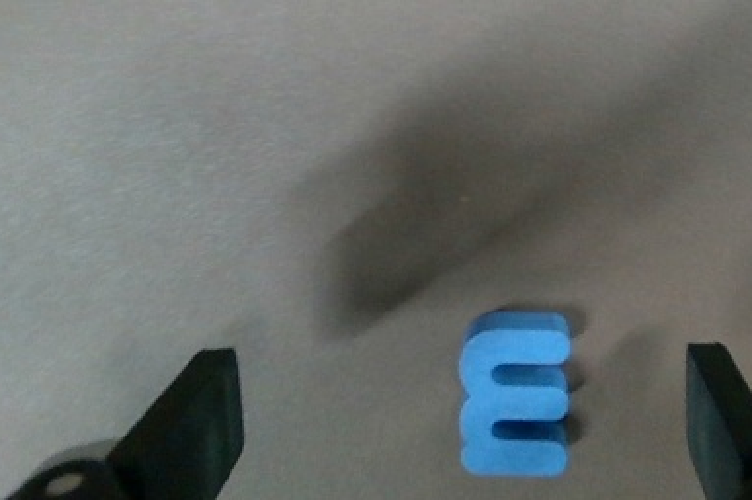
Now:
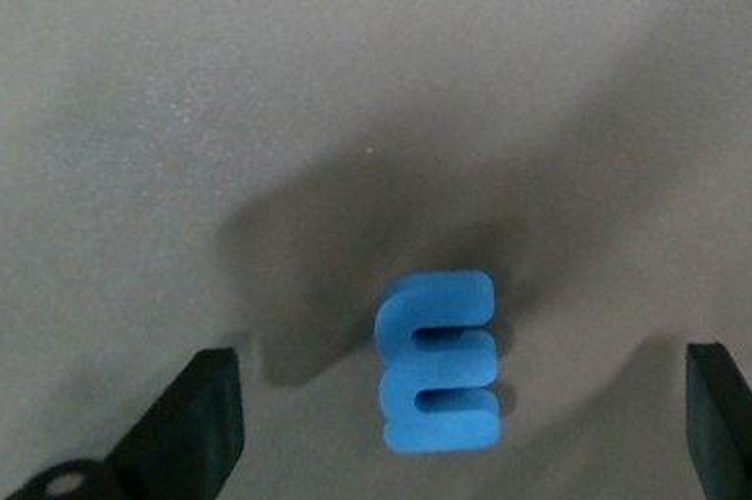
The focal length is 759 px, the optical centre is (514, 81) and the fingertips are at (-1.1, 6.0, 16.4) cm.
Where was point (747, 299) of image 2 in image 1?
out of view
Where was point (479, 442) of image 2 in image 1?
[547, 470]
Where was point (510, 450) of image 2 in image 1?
[573, 476]
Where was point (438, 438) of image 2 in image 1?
[509, 464]
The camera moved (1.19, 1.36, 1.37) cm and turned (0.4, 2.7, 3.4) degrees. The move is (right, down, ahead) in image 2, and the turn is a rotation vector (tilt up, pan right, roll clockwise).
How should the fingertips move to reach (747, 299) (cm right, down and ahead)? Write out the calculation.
In image 1: out of view, so can't triangulate
Depth by eye ≈ 15.9 cm
Right of the camera = (x - centre x) · depth / focal length = (747 - 514) · 15.9 / 759 = 4.9 cm
Down from the camera = (y - centre y) · depth / focal length = (299 - 81) · 15.9 / 759 = 4.6 cm
Offset = (right, down, depth) - fingertips = (4.9, 4.6, 15.9) - (-1.1, 6.0, 16.4) = (6.0, -1.4, -0.5) cm
Would the fingertips close on that exact spot? no
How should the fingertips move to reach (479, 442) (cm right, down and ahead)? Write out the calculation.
In image 1: (547, 470)
Lens distortion: small
With the camera's turn undone = (547, 470) rotated by (-0.4, -2.7, -3.4) degrees = (534, 474)
Disparity in x = 534 - 479 = 55 px
Pixels from centre = 534 - 514 = 20 px
Depth = (focal length · move right - pixels from centre · move ahead) / disparity = (759 · 1.19 - 20 · 1.37) / 55 = (903.21 - 27.4) / 55 = 875.81 / 55 = 15.9 cm
Right of the camera = (x - centre x) · depth / focal length = (479 - 514) · 15.9 / 759 = -0.7 cm
Down from the camera = (y - centre y) · depth / focal length = (442 - 81) · 15.9 / 759 = 7.6 cm
Offset = (right, down, depth) - fingertips = (-0.7, 7.6, 15.9) - (-1.1, 6.0, 16.4) = (0.4, 1.6, -0.5) cm
Would the fingertips close on that exact spot? maybe
